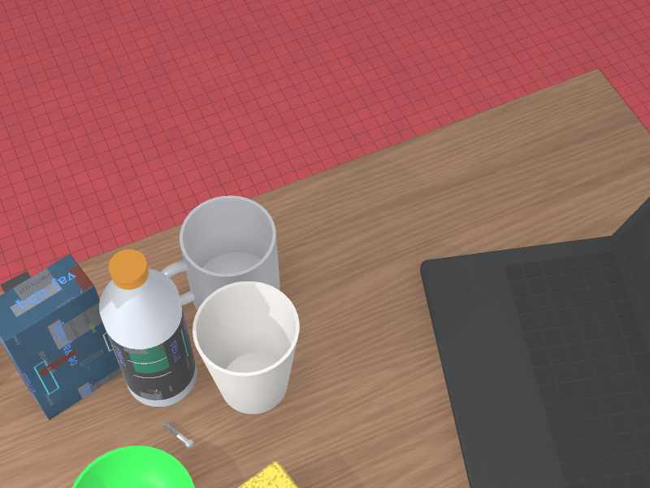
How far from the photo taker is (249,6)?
2.329 meters

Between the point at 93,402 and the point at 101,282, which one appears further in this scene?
the point at 101,282

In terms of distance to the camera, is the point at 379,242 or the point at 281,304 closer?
the point at 281,304

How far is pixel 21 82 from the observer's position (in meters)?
2.215

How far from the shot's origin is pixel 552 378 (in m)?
0.985

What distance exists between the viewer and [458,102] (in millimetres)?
2181

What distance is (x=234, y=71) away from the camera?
2230 mm

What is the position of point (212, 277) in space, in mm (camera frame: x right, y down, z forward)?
(-101, 30, 949)

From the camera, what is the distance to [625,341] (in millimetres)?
1007

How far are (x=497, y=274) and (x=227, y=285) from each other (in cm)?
28.5

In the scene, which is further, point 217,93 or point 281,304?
point 217,93

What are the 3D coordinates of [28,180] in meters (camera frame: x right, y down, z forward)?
(-0.586, -0.126, 2.080)

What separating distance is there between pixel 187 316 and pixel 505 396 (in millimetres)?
316

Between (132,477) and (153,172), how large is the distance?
1.211 metres

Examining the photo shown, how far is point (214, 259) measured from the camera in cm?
106.7

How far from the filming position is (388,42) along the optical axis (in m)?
2.271

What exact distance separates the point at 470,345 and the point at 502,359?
0.033 metres
